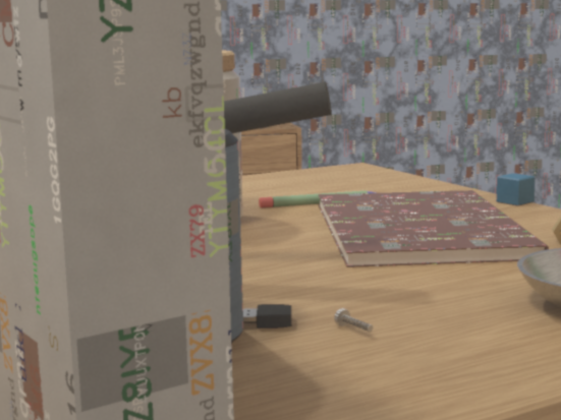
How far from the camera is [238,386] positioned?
1.458ft

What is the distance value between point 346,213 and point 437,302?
21.2 centimetres

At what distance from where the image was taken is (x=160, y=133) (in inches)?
12.77

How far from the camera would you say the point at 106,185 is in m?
0.316

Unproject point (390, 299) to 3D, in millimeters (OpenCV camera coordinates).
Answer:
(66, 54, 571)

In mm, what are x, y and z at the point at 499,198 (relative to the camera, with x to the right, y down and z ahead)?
(196, -10, 844)

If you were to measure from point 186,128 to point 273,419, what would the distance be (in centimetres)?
14.4

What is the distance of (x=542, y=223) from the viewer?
30.07 inches

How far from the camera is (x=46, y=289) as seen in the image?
33.1 centimetres

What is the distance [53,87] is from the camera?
0.988 feet

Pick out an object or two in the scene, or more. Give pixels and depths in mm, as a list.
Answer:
- book (423, 229): 704 mm
- bolt (346, 318): 519 mm
- block (515, 189): 829 mm

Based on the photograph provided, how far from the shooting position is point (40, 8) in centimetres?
30.1

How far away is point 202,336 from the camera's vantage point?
1.138 ft
